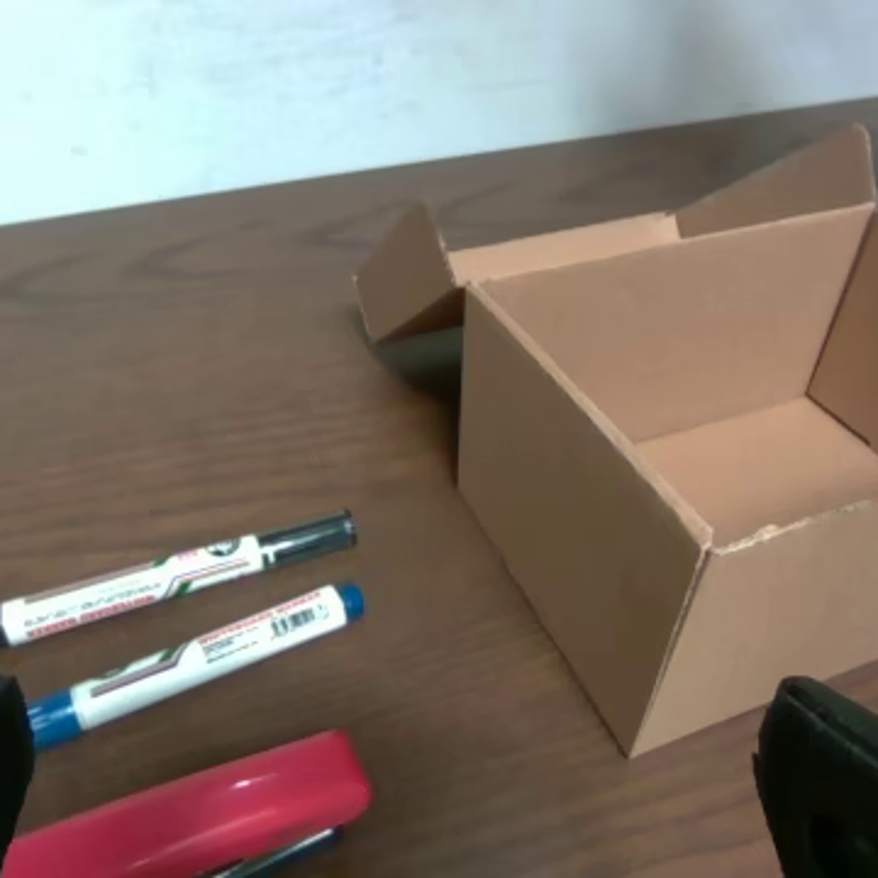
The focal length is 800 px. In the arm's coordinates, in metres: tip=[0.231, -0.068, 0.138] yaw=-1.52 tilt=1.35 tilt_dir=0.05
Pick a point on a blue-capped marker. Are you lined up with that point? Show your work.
Blue-capped marker: pixel (184, 667)
Going straight down, the gripper lands: below the picture
Offset right in the picture: about -0.069 m
Offset up in the picture: about 0.105 m
Picture right, in the arm's axes = (cos(yaw), sin(yaw)) = (cos(-1.52), sin(-1.52)) = (0.051, -0.999)
Picture up, in the arm's axes = (-sin(yaw), cos(yaw)) = (0.999, 0.051)
Move = offset right * picture right + offset up * picture up = -0.069 * (0.051, -0.999) + 0.105 * (0.999, 0.051) = (0.101, 0.074) m
New position = tip + move = (0.231, -0.068) + (0.101, 0.074) = (0.332, 0.006) m
Distance to move = sqrt(0.101^2 + 0.074^2) = 0.125 m
Lined up (within 0.02 m)? 0.125 >= 0.02, so no
